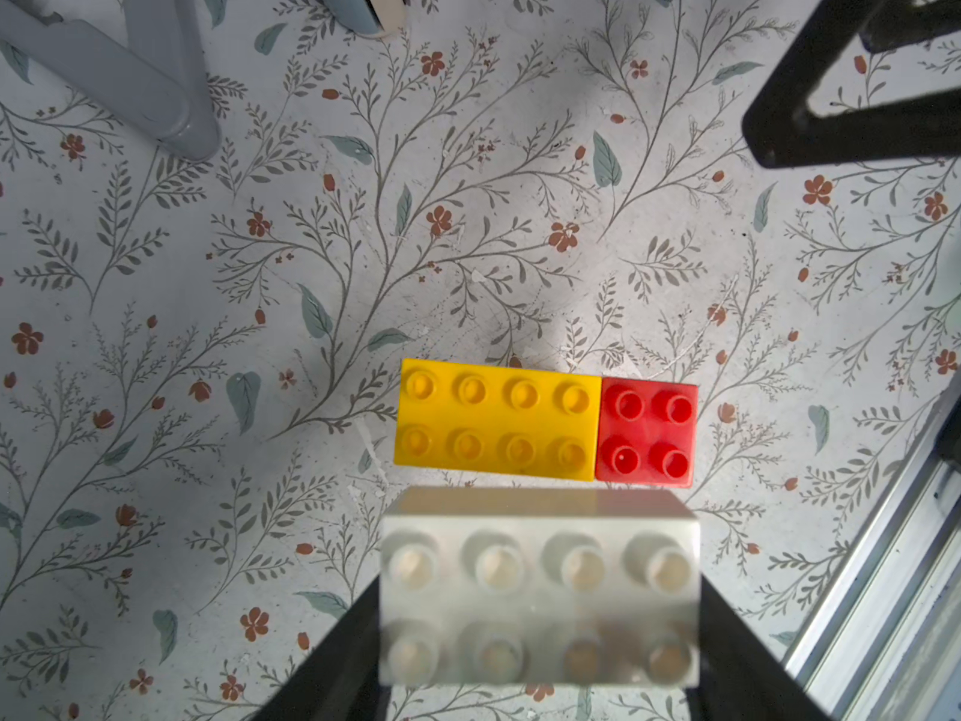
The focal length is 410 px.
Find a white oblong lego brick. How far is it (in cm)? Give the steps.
Location: (540, 518)
Opposite edges: (380, 587), (699, 587)
Apparent size = 699 - 380 = 319 px
Physical size ~ 6.2 cm
Distance = focal length * physical size / apparent size = 410 * 6.2 / 319 = 8.0 cm
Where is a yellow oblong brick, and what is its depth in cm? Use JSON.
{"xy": [495, 428], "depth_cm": 12.7}
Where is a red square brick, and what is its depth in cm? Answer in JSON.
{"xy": [645, 434], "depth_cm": 13.0}
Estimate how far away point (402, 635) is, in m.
0.08
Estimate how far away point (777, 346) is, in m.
0.25
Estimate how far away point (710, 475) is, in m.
0.25
